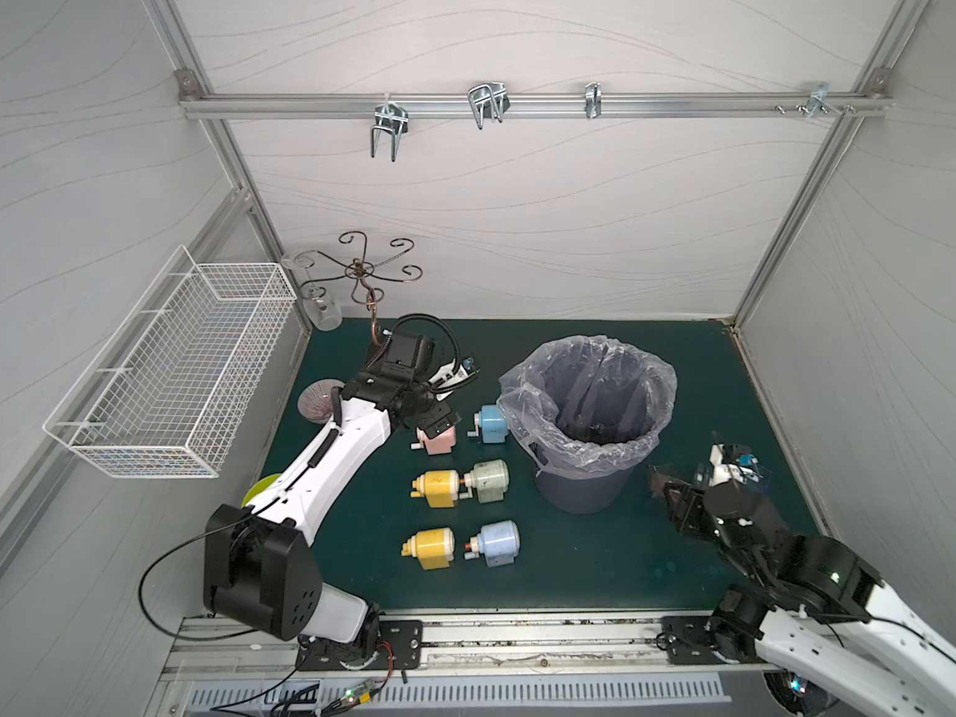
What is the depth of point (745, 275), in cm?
116.3
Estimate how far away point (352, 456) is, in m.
0.52
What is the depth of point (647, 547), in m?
0.86
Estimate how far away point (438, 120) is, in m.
0.87
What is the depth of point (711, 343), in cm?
121.5
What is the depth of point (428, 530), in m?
0.80
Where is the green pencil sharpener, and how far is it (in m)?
(490, 479), 0.859 m
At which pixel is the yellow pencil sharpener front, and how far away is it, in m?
(434, 548), 0.774 m
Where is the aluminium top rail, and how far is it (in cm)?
(391, 106), 78.7 cm
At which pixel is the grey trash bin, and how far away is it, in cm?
(593, 496), 90.0 cm
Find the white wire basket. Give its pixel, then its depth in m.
(170, 395), 0.696 m
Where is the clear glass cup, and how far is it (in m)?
(319, 307), 0.992 m
